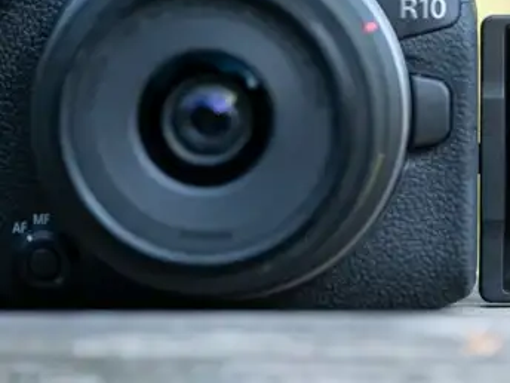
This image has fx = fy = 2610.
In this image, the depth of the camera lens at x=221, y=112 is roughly 473 mm.
